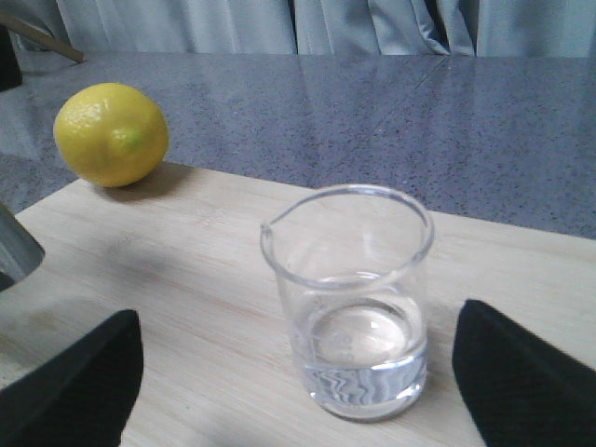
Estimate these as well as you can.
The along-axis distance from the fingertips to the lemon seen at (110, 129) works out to 16.3 centimetres.
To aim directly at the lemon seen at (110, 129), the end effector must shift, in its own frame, up.
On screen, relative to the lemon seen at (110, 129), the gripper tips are lower.
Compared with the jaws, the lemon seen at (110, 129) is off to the left.
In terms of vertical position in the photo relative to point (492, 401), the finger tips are further up.
